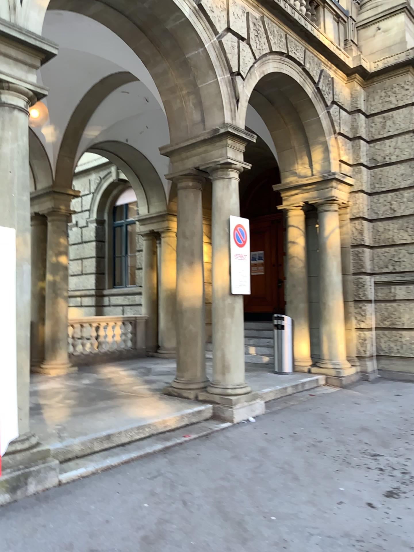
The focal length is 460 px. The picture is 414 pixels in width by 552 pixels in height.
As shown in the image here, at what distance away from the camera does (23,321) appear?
373 centimetres

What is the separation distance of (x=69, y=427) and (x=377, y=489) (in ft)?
9.56

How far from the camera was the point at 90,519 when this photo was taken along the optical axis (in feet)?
10.5

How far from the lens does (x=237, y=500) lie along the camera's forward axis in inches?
136

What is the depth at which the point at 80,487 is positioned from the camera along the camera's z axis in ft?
12.0

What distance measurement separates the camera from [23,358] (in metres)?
3.72

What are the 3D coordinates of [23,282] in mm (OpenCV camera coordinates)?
(-1483, 101, 3732)

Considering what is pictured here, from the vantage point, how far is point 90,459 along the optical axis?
4.16m

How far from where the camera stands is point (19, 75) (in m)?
3.89

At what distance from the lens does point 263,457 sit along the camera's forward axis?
169 inches

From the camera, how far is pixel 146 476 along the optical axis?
3869 mm

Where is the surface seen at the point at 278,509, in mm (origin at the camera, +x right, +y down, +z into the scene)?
(521, 1728, 3320)

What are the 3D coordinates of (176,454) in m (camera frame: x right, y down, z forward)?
(-0.28, 1.76, 4.36)

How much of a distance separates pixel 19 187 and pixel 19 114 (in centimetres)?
64
